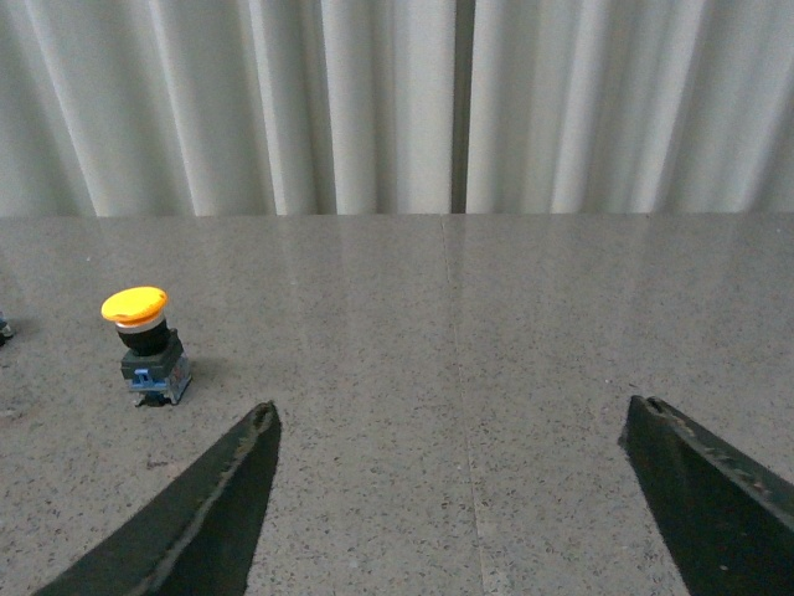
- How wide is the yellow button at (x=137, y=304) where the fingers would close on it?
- 1.5 inches
